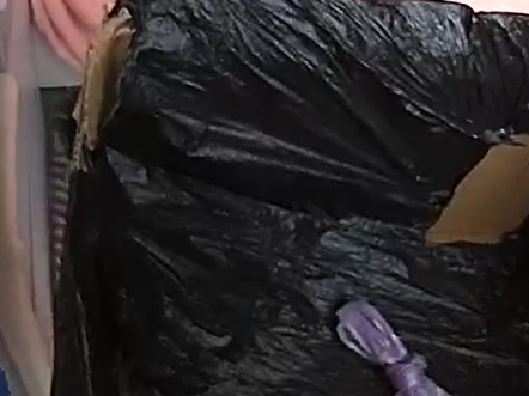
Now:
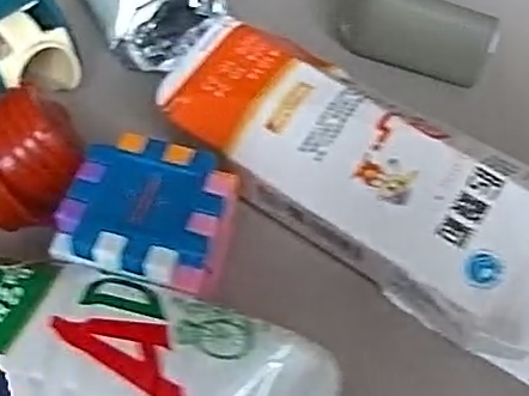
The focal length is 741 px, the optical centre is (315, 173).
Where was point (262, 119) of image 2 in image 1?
out of view
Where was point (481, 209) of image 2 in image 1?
out of view
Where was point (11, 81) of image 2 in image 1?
out of view
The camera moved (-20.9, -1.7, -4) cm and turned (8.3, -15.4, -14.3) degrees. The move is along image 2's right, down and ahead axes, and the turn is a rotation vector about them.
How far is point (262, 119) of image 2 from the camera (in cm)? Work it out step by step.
Match in image 1: out of view, so can't triangulate
Estimated depth: about 21.2 cm
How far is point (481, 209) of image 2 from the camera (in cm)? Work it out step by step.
Match in image 1: out of view, so can't triangulate
Estimated depth: about 19.6 cm
